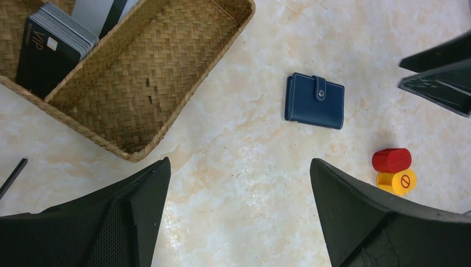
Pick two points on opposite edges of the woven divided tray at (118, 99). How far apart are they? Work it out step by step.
Real size ~ 15.5 cm
Edge pixels: (127, 14), (127, 159)
Apparent size = 159 - 14 = 145 px
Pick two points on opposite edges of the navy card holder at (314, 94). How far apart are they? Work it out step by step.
Real size ~ 7.8 cm
Edge pixels: (311, 124), (319, 77)
Apparent size = sqrt((319 - 311)**2 + (124 - 77)**2) = 48 px
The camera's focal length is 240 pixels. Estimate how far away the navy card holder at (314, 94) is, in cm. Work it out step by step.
Depth = focal length * real size / apparent size = 240 * 7.8 / 48 = 39.0 cm
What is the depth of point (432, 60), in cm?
33.5
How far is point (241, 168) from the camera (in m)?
0.351
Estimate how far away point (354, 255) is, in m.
0.091
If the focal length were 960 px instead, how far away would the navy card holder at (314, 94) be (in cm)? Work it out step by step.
Depth = focal length * real size / apparent size = 960 * 7.8 / 48 = 156.0 cm
